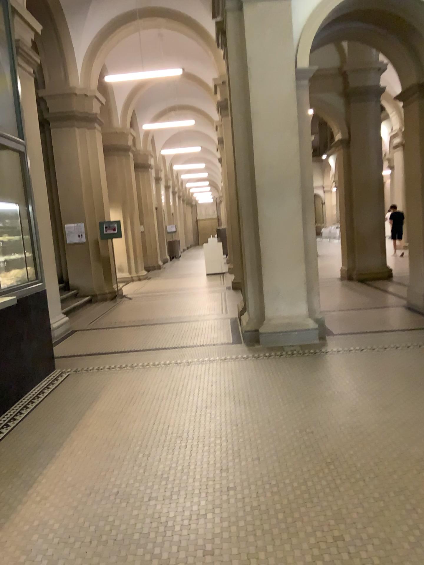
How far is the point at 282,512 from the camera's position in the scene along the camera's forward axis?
7.66ft

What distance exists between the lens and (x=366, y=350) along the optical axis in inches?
196

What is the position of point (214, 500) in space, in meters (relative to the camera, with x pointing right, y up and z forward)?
(0.01, -1.16, 2.48)

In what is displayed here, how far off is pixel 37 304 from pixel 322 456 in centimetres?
330

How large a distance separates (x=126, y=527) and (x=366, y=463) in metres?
1.39

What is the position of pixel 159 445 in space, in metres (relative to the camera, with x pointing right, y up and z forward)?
(-0.36, -1.12, 3.18)

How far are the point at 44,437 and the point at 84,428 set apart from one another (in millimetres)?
286

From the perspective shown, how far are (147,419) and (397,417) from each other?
1.84 metres

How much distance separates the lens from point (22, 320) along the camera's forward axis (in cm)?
461

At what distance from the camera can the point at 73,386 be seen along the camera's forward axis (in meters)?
4.55

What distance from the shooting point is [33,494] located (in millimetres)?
2689

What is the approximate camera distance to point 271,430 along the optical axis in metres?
3.27

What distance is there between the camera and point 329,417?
3.40 m

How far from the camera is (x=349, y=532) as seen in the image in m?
2.15

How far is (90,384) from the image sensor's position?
457 cm

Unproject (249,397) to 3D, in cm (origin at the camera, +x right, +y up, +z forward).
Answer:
(31, -98, 394)
